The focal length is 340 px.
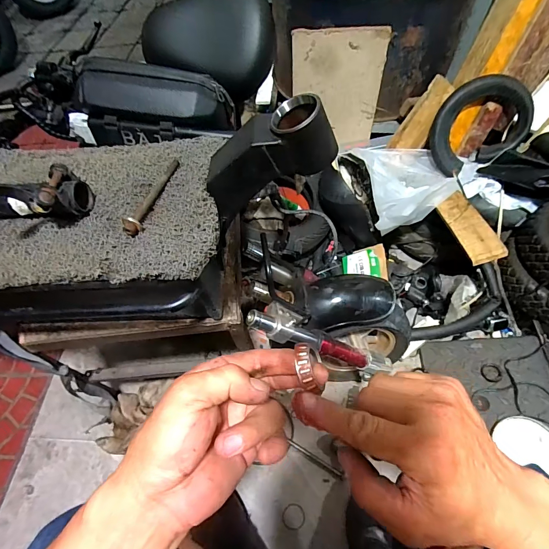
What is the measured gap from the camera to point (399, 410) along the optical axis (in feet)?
0.772

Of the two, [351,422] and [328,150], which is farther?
[328,150]

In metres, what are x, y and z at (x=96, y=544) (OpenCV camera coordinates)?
(-0.111, 0.168, 0.209)

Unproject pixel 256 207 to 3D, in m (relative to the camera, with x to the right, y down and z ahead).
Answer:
(-0.054, -0.197, 0.988)

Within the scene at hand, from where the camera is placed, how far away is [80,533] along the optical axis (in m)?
0.212

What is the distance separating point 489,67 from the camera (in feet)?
2.746

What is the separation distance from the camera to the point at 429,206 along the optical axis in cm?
85.2

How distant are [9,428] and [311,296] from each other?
0.792m

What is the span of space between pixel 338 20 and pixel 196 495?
100.2 centimetres

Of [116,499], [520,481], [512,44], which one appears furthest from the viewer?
[512,44]

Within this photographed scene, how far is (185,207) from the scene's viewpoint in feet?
1.239

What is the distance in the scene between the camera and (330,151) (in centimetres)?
33.5

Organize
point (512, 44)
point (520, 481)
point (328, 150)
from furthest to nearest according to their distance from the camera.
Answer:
point (512, 44), point (328, 150), point (520, 481)

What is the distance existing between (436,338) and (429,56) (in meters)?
0.729

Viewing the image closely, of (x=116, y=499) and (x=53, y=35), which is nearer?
(x=116, y=499)

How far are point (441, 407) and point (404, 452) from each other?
0.134 ft

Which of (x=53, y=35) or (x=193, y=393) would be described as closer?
(x=193, y=393)

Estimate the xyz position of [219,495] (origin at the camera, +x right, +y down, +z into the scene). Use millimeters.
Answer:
(-39, 155, 237)

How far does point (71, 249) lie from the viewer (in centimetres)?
36.8

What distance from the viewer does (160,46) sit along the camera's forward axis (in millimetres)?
736

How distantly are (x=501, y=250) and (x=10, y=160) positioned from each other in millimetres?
867

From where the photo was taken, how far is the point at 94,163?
44.1cm

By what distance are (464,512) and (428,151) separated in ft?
2.995
